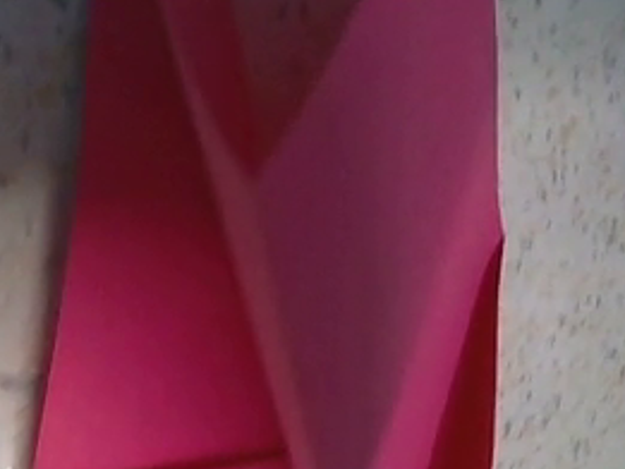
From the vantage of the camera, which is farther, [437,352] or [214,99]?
[437,352]

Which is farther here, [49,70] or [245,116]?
[245,116]

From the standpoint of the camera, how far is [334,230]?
145mm

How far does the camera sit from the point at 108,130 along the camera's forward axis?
120 millimetres

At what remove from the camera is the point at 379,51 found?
14.0 centimetres

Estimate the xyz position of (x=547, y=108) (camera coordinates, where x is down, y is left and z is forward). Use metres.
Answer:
(-0.025, -0.047, 0.188)

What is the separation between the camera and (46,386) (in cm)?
12.2

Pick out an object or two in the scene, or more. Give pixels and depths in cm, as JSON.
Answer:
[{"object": "paper", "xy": [271, 393], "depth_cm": 14.7}]

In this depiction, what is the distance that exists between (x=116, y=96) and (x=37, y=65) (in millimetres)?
11

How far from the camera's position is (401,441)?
0.537 feet

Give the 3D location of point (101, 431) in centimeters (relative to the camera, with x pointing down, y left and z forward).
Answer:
(2.7, 2.9, 12.7)

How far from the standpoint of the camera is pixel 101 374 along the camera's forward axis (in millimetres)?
125

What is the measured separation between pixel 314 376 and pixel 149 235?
3.9 centimetres

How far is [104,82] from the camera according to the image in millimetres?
119

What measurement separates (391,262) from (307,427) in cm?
3.0

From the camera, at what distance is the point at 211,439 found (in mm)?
140

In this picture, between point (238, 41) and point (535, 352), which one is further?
point (535, 352)

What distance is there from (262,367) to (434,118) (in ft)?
0.160
